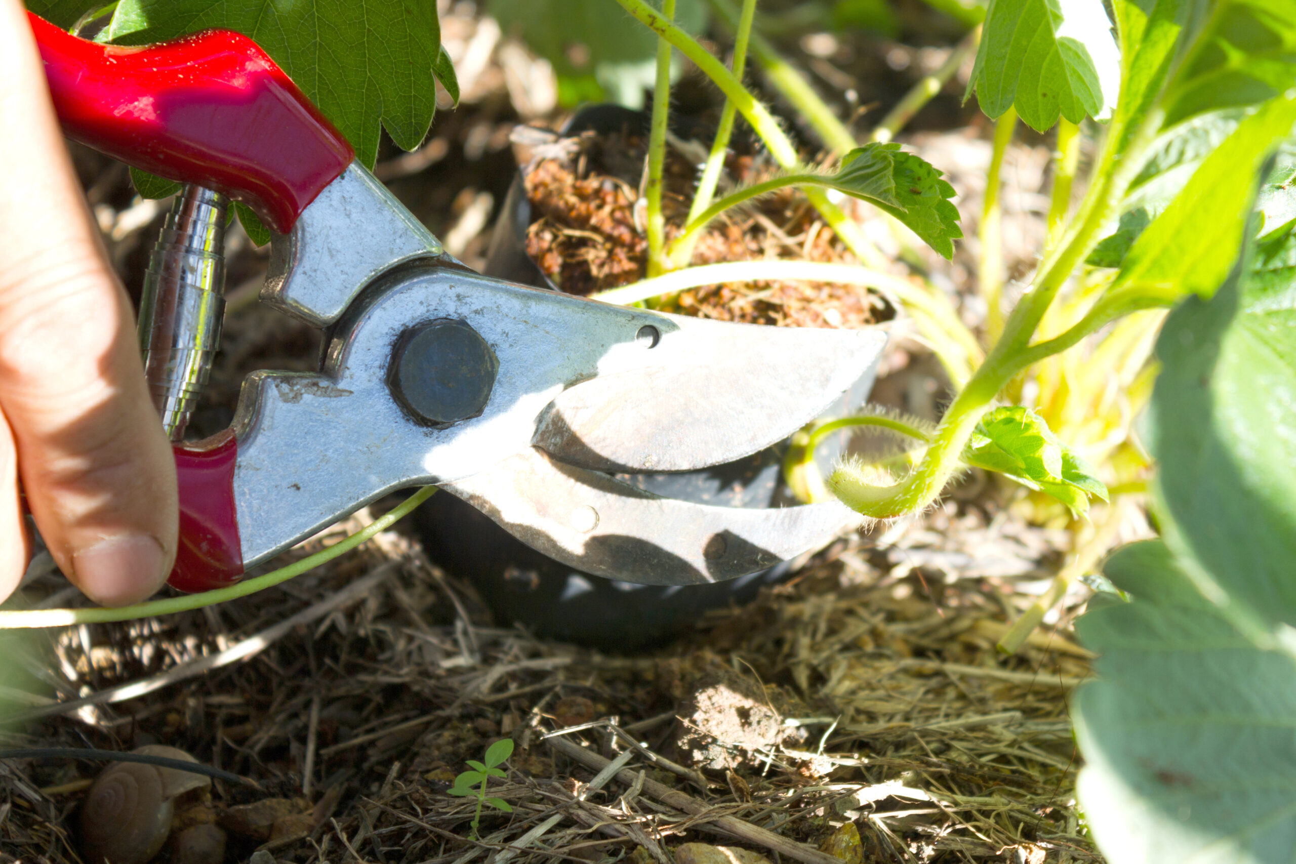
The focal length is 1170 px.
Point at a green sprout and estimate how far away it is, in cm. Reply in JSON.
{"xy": [481, 777], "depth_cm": 17.0}
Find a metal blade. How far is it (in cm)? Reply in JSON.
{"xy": [640, 524], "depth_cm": 18.9}
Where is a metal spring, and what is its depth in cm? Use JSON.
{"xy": [183, 304], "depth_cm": 16.7}
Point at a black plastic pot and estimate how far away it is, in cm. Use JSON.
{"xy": [559, 583], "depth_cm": 21.8}
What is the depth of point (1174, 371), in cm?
12.7
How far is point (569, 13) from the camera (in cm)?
30.4
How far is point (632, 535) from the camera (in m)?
0.189
